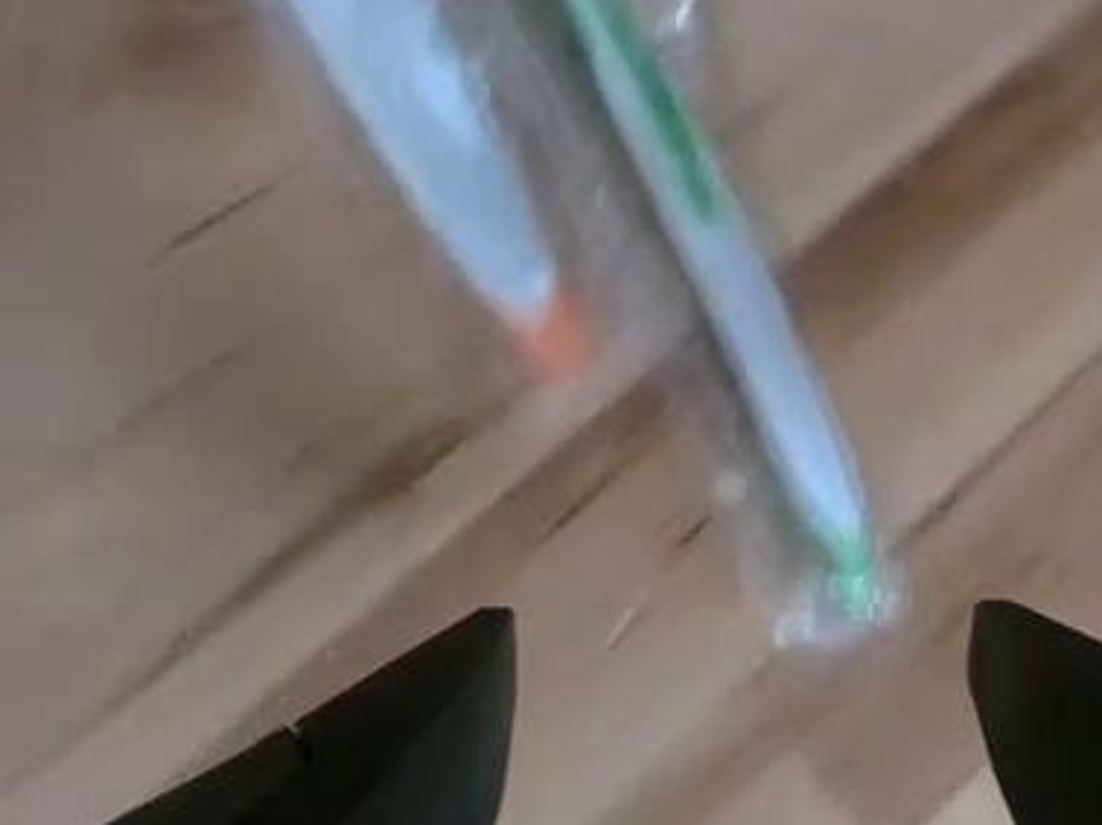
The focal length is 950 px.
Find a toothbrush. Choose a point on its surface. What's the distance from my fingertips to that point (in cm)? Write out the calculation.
Where the fingertips would meet: at (764, 636), depth: about 10.9 cm
Toothbrush: at (365, 7), depth: about 10.3 cm
Forward = object depth - fingertip depth = 10.3 - 10.9 = -0.6 cm
Right of the fingertips: about -4.4 cm
Down from the fingertips: about -7.0 cm
Distance = sqrt(forward^2 + right^2 + down^2) = sqrt((-0.6)^2 + (-4.4)^2 + (-7.0)^2) = 8.3 cm
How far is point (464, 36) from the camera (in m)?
0.109
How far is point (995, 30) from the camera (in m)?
0.132
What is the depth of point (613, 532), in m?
0.125
